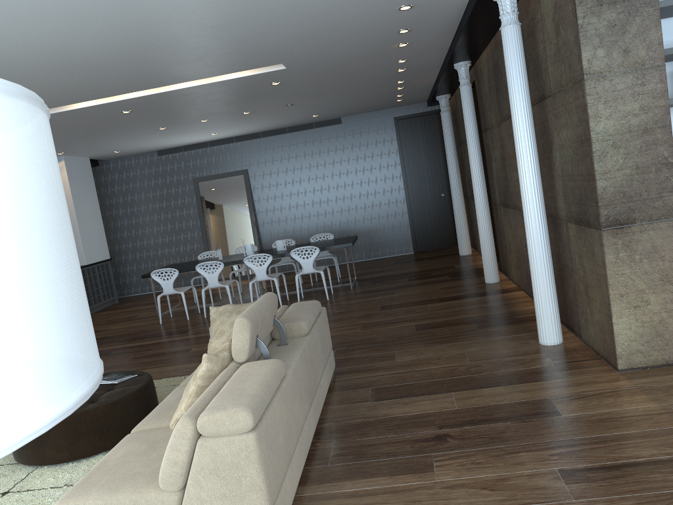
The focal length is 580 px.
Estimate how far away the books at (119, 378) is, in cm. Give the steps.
Edges: (102, 377), (137, 375)
Actual span ≈ 27.8 cm
Span in the image = √((137 − 102)² + (377 − 375)²) = 35 px
Distance from the camera = focal length × actual span ÷ span in the image = 580 × 27.8 ÷ 35 = 460.7 cm
